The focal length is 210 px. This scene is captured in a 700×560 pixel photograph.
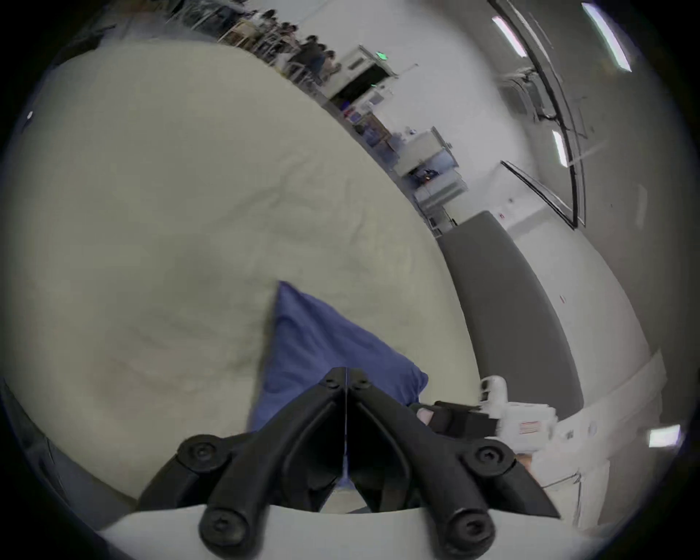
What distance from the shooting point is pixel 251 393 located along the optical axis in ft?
0.494

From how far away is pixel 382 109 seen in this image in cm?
499.6

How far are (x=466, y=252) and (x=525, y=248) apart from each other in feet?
25.223

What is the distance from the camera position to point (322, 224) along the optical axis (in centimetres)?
35.0

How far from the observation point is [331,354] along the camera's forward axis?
0.229 m

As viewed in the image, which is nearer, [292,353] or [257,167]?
[292,353]

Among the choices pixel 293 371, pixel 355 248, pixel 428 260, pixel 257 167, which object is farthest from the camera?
pixel 428 260

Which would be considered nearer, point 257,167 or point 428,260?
point 257,167

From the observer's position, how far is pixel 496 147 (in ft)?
17.283

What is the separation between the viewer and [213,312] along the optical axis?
0.155 m

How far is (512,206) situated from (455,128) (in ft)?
12.922

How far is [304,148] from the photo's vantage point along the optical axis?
17.72 inches

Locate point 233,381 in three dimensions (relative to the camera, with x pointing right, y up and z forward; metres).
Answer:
(-0.099, -0.086, 0.144)

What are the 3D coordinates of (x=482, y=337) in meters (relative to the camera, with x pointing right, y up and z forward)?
(0.712, -0.306, 0.943)

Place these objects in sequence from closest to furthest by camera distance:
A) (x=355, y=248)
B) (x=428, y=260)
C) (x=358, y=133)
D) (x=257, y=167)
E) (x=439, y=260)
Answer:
(x=257, y=167) → (x=355, y=248) → (x=428, y=260) → (x=439, y=260) → (x=358, y=133)

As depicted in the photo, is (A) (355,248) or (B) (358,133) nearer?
(A) (355,248)

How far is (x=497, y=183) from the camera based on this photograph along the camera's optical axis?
20.516 feet

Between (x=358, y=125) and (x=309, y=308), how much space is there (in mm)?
6691

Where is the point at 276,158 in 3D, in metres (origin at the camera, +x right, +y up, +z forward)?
(-0.140, 0.232, 0.333)

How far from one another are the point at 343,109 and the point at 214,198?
7531 mm

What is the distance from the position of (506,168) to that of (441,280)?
8571 mm

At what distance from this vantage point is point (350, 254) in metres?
0.377

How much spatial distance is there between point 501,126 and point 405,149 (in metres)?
3.842
